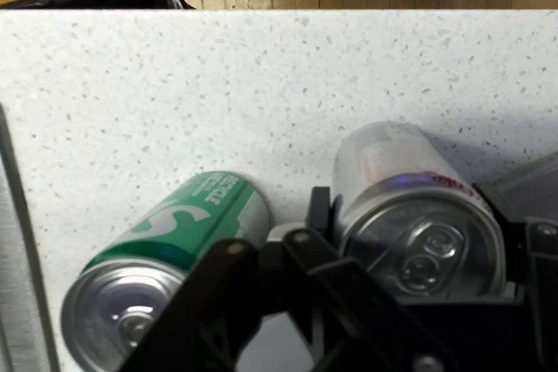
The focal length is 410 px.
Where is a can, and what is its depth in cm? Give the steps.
Location: (214, 209)
Opposite edges: (66, 346), (252, 186)
Size in the image = √((252 - 66)² + (346 - 186)²) = 245 px
Physical size ≈ 10.4 cm
Distance from the camera = focal length · physical size / size in the image = 410 · 10.4 / 245 = 17.4 cm
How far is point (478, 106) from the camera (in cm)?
21.9
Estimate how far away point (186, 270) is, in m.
0.14
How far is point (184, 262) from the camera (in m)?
0.14
